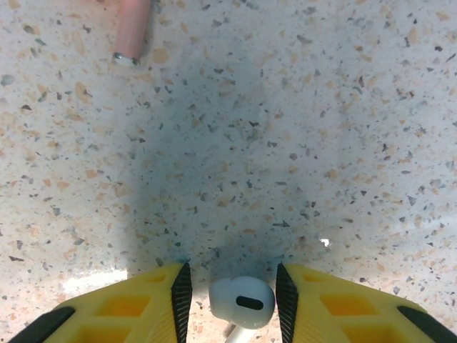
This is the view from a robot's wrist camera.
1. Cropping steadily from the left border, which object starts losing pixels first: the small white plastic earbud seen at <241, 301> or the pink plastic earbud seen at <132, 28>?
The pink plastic earbud
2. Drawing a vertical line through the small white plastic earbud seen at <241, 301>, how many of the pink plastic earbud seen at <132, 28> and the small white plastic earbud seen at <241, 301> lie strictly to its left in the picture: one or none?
One
